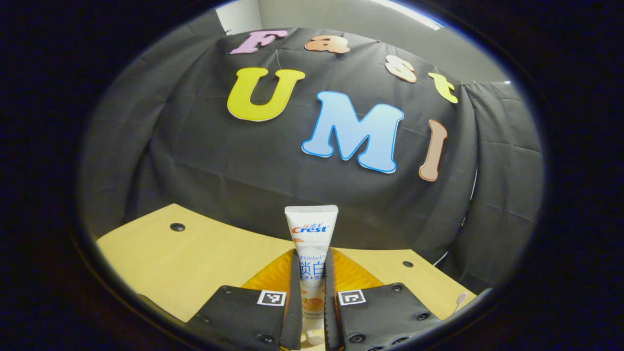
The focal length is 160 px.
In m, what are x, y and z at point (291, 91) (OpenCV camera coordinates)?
(-0.075, -0.374, 0.489)

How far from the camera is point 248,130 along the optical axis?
0.507 m

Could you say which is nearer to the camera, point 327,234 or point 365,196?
point 327,234

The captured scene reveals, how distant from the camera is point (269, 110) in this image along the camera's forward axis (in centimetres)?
50.1

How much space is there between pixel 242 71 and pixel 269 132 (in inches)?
14.31

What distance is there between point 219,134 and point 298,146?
31.5 cm

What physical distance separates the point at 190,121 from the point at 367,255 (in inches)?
39.26

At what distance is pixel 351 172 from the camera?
0.555 m

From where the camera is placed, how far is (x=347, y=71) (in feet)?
1.580

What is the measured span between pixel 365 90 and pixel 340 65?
0.565 ft

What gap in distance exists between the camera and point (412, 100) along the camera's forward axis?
504 millimetres

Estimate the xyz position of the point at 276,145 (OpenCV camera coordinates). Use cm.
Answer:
(-12.2, -14.0, 52.3)

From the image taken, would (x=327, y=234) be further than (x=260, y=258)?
No

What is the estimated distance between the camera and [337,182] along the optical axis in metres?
0.558

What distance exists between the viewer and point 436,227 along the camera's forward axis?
63.8cm

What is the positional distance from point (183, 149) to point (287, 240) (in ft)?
2.057

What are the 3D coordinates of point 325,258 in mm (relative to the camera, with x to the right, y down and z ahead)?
(11, 68, 107)

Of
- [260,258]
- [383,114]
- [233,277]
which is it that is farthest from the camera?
[383,114]

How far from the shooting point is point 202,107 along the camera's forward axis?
466 millimetres

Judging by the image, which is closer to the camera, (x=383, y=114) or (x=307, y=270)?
(x=307, y=270)

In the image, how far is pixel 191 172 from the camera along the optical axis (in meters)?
0.513

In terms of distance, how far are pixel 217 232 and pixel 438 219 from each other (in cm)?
105.4

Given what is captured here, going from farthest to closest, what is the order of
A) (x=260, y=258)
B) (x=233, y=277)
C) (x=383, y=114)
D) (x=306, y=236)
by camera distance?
1. (x=383, y=114)
2. (x=260, y=258)
3. (x=233, y=277)
4. (x=306, y=236)
